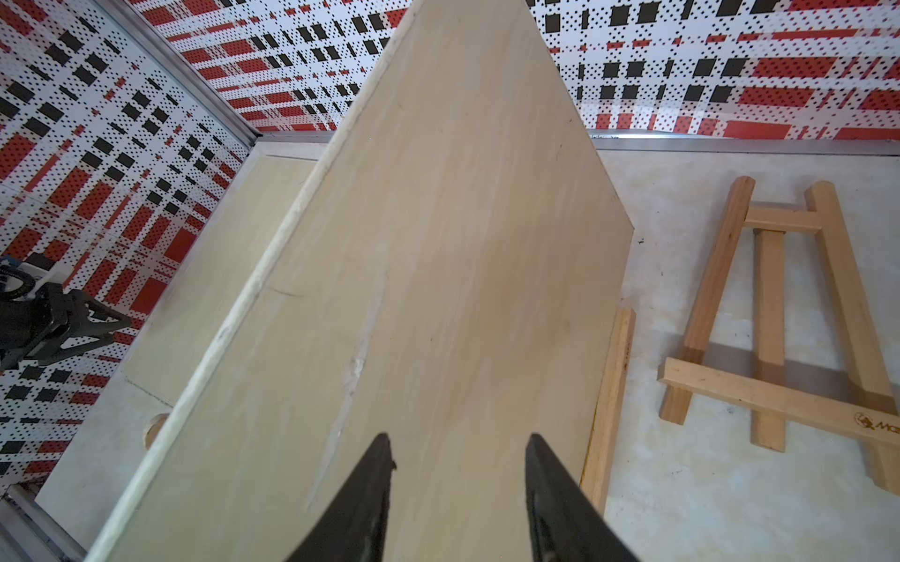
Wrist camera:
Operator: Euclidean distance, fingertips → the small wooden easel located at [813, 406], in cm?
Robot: 34.3 centimetres.
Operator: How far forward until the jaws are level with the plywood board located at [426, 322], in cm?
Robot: Close to 6.6 centimetres.
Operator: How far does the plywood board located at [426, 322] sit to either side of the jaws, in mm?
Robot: Roughly 14 millimetres to the left for the plywood board located at [426, 322].
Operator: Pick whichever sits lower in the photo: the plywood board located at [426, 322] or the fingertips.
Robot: The fingertips are lower in the photo.
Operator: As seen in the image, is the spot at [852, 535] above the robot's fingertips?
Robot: No.
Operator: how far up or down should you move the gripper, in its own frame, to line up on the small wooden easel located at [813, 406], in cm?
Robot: The TCP, moving up or down in the end effector's frame to center on the small wooden easel located at [813, 406], needs to go 11.7 centimetres down.
